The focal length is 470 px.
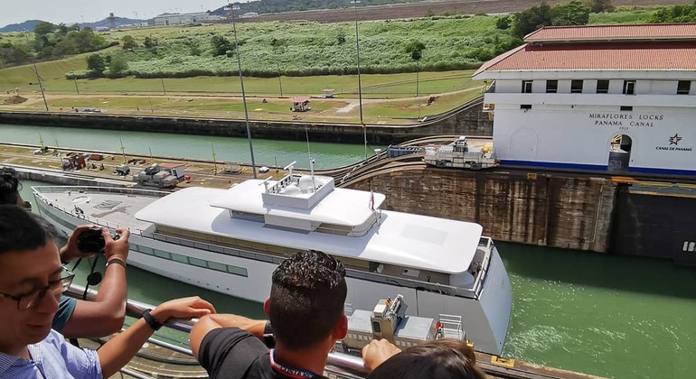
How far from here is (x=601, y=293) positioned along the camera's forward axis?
17297 mm

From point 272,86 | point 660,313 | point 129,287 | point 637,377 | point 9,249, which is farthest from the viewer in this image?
point 272,86

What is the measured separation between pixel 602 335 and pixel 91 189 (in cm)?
2369

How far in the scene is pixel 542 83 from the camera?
19.8m

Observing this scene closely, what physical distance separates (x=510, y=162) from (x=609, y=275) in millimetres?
6235

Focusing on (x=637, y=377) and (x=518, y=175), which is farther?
(x=518, y=175)

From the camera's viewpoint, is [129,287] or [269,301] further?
[129,287]

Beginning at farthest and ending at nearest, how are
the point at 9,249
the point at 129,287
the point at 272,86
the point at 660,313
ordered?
1. the point at 272,86
2. the point at 129,287
3. the point at 660,313
4. the point at 9,249

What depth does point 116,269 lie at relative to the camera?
3385 millimetres

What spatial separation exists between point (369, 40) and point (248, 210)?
69.0 metres

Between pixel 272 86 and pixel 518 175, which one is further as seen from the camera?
pixel 272 86

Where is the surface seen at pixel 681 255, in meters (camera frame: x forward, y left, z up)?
(18.58, -13.16, -2.62)

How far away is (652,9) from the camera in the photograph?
71.5 m

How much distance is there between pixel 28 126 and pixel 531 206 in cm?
5629

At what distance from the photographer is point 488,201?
21.0m

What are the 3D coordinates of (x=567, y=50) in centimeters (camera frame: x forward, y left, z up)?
(2084, -969, 613)

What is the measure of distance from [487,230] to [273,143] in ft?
76.0

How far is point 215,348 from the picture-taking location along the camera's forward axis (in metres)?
2.54

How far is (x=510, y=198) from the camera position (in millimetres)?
20672

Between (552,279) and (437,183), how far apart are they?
6.27m

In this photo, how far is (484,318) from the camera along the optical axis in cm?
1376

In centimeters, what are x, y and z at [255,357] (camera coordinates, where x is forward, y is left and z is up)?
(239, 47, -86)

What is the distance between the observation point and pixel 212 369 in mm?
2500
